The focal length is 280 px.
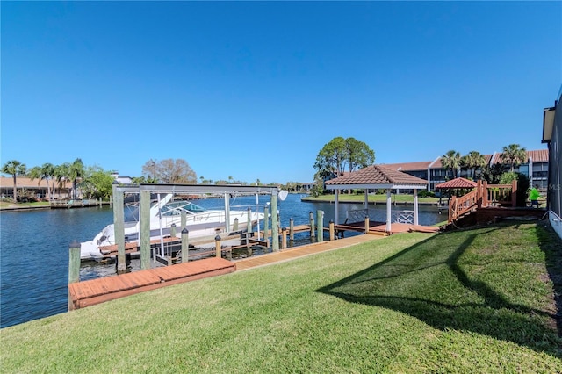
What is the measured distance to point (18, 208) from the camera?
155ft

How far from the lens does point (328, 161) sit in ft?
217

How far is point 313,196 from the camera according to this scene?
257 ft

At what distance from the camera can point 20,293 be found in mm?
10227

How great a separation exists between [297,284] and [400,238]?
292 inches

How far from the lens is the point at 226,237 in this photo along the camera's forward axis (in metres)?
14.9

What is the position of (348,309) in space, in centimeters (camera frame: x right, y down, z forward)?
(100, 183, 425)

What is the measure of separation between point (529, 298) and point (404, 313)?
5.02 ft

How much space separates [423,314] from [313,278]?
294cm

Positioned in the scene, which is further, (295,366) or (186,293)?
(186,293)

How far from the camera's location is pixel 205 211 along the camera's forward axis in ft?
62.8

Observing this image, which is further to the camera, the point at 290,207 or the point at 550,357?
the point at 290,207

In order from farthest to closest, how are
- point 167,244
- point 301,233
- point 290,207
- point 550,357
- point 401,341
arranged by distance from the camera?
point 290,207
point 301,233
point 167,244
point 401,341
point 550,357

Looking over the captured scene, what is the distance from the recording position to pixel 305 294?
17.1 feet

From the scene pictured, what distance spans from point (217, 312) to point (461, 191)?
127 feet

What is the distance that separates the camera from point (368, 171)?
54.0 ft

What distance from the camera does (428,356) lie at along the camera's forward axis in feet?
9.37

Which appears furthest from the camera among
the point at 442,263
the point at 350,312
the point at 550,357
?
the point at 442,263

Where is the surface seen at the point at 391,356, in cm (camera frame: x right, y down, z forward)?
(114, 176, 294)

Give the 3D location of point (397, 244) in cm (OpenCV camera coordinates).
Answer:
(426, 210, 1039)

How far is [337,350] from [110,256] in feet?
46.1

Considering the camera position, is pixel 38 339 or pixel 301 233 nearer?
pixel 38 339

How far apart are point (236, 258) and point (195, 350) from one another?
1166 cm
